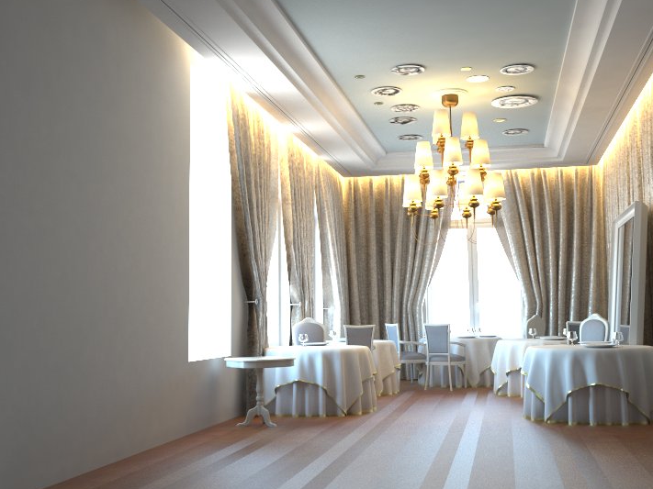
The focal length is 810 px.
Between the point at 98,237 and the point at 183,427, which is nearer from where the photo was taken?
the point at 98,237

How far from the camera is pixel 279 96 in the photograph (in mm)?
10467

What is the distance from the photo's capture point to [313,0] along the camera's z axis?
796 centimetres

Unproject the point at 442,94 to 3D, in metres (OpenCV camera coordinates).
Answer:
(1.61, -2.08, 11.26)

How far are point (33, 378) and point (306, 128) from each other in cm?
713

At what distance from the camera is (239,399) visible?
1038cm

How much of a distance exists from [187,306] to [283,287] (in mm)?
4254

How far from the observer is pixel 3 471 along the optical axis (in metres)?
5.53

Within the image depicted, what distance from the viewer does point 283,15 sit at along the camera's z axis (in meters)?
8.25

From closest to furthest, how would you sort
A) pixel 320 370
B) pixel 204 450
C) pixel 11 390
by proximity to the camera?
1. pixel 11 390
2. pixel 204 450
3. pixel 320 370

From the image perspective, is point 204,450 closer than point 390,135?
Yes

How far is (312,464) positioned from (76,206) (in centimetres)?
286

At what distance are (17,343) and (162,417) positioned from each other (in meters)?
2.60

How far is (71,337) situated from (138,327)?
1195 mm

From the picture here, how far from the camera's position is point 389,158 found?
15537 millimetres

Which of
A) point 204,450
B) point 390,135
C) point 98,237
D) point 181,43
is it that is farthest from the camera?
point 390,135

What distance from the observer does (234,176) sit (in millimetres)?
10236

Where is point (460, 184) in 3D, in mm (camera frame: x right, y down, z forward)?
(1936, -863, 11716)

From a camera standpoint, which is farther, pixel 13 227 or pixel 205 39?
pixel 205 39

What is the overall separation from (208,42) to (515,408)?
6.07 meters

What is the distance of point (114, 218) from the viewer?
7.19 meters

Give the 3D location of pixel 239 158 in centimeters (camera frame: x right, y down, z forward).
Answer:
(-110, -109, 1031)

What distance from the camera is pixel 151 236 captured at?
26.0ft
